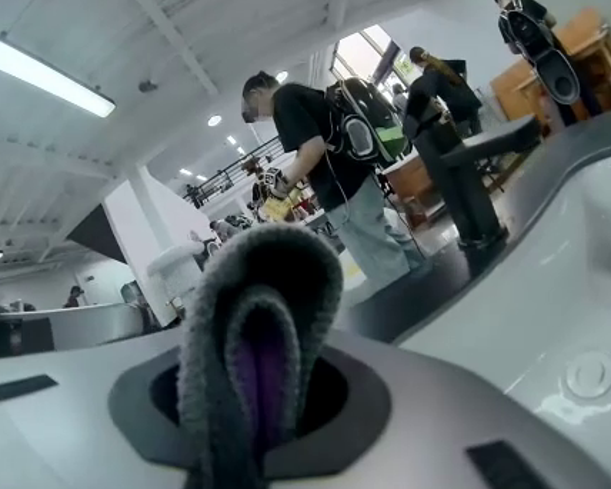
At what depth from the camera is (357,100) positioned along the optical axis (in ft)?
2.68

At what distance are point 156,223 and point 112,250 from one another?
244.1 centimetres

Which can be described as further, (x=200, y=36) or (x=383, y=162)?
(x=200, y=36)

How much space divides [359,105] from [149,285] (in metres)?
3.54

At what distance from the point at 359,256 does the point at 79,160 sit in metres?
3.29

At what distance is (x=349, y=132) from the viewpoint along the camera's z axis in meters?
0.86

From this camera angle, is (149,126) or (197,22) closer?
(197,22)

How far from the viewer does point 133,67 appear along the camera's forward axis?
3.947ft

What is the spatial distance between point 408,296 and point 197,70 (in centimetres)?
263.5

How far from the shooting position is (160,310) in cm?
284.7

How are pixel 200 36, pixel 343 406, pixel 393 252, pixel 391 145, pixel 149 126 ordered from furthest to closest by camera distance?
pixel 149 126 → pixel 200 36 → pixel 393 252 → pixel 391 145 → pixel 343 406

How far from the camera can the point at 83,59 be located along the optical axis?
2.486ft

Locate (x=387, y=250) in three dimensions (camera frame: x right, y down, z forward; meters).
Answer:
(0.395, 0.035, 1.051)

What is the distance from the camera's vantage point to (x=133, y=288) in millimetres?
3536

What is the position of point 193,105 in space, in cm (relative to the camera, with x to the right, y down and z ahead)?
(-139.7, -181.0, 217.3)

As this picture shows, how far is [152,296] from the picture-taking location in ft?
9.18

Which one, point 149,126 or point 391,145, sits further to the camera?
point 149,126

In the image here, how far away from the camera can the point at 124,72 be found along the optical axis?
1173 millimetres

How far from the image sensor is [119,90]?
1.31m

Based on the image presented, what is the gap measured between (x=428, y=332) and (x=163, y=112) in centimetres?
319.1

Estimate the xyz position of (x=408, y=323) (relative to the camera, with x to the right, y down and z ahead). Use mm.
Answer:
(112, 85, 228)

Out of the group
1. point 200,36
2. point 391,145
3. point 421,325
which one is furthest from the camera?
point 200,36

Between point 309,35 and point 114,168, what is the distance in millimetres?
3385
